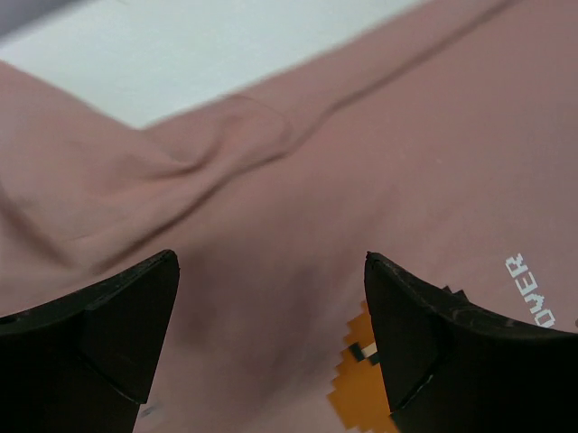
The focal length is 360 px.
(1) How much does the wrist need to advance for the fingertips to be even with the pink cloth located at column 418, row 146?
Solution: 4.0 inches.
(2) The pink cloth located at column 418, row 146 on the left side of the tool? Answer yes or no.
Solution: No.
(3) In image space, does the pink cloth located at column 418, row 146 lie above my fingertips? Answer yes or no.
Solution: Yes.
